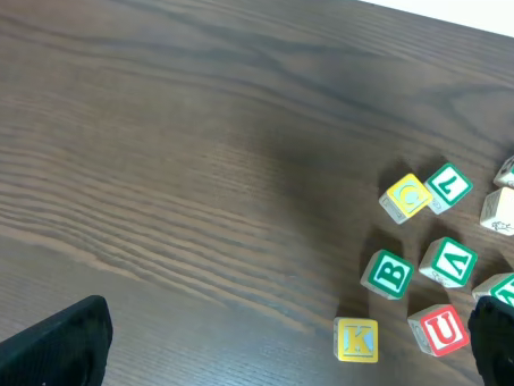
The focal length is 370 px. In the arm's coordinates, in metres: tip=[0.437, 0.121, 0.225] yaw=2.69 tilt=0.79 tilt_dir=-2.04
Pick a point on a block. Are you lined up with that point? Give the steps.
Block: pixel (510, 206)
Where the gripper would land if lowered straight down: (282, 316)
Error right in the picture ≈ 0.191 m
Error up in the picture ≈ 0.088 m
Picture right, in the arm's axes = (cos(yaw), sin(yaw)) = (cos(2.69), sin(2.69)) = (-0.900, 0.436)
Picture up, in the arm's axes = (-sin(yaw), cos(yaw)) = (-0.436, -0.900)
Move = error right × picture right + error up × picture up = 0.191 × (-0.900, 0.436) + 0.088 × (-0.436, -0.900) = (-0.210, 0.004) m
Target = tip + move = (0.437, 0.121) + (-0.210, 0.004) = (0.227, 0.125) m
Distance to move = √((-0.210)² + 0.004²) = 0.210 m
Lined up (within 0.02 m)? 0.210 ≥ 0.02, so no
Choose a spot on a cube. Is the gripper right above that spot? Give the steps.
Cube: pixel (441, 336)
Where the gripper would land if lowered straight down: (282, 316)
Error right in the picture ≈ 0.121 m
Error up in the picture ≈ -0.014 m
Picture right, in the arm's axes = (cos(yaw), sin(yaw)) = (cos(2.69), sin(2.69)) = (-0.900, 0.436)
Picture up, in the arm's axes = (-sin(yaw), cos(yaw)) = (-0.436, -0.900)
Move = error right × picture right + error up × picture up = 0.121 × (-0.900, 0.436) + (-0.014) × (-0.436, -0.900) = (-0.103, 0.065) m
Target = tip + move = (0.437, 0.121) + (-0.103, 0.065) = (0.334, 0.186) m
Distance to move = √((-0.103)² + 0.065²) = 0.122 m
Lined up (within 0.02 m)? 0.122 ≥ 0.02, so no
